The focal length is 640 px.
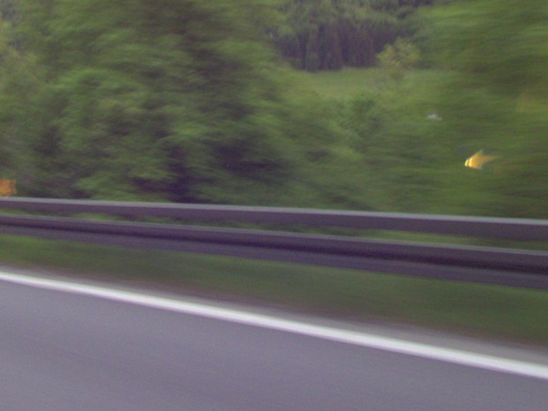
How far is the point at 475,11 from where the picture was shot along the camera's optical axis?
1373cm

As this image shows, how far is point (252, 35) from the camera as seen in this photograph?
88.0 feet

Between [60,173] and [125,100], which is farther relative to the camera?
[60,173]

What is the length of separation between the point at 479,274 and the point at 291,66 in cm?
2358

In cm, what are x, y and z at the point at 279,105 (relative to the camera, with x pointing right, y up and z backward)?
(19, 429, -2843)

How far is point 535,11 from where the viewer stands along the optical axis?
1365cm

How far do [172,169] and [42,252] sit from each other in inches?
696

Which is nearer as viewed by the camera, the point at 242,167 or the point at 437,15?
the point at 437,15

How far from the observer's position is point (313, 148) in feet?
105

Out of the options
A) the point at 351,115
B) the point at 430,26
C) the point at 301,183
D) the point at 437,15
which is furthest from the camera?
the point at 351,115

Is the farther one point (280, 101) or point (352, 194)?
point (280, 101)

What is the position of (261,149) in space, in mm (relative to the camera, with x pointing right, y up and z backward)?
(-550, 2148, -25655)

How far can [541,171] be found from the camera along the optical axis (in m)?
11.6

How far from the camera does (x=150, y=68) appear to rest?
81.5 ft

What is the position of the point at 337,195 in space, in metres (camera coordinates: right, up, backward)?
(2.28, 0.39, -24.97)

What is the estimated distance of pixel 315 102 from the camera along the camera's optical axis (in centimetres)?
3379

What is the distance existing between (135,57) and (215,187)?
25.0 ft

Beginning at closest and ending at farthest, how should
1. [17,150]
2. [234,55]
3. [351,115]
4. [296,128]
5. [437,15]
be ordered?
[437,15] → [234,55] → [17,150] → [296,128] → [351,115]

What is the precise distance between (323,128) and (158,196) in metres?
9.71

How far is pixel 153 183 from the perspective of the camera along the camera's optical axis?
24.7 meters

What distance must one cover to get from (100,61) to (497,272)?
2291cm

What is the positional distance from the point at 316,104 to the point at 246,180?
9249 mm

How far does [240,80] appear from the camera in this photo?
87.9ft
